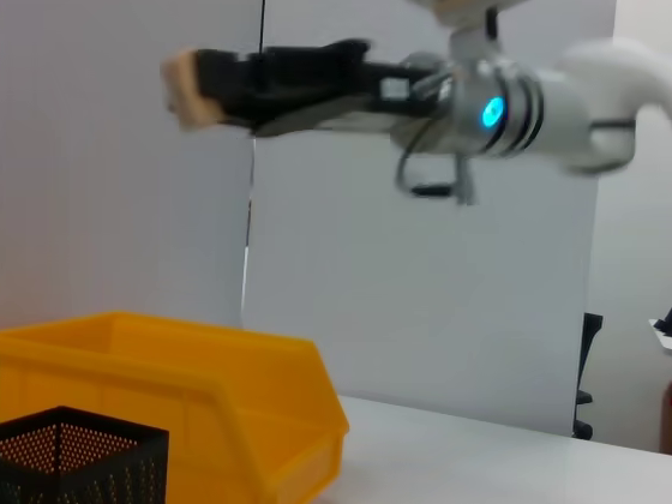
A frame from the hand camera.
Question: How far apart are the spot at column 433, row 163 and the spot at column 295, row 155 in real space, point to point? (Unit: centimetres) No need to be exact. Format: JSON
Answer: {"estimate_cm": 17}

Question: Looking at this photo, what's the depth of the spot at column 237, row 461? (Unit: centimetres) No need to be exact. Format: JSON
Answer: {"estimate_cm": 43}

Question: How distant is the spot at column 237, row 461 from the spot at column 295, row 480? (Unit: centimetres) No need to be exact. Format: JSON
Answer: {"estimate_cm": 5}

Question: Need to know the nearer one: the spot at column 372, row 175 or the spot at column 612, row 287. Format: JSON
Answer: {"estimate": "spot at column 372, row 175"}

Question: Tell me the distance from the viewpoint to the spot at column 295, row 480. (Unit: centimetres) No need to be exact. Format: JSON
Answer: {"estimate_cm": 46}

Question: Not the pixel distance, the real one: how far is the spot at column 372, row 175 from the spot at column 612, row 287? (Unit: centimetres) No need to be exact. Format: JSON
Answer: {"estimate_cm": 196}

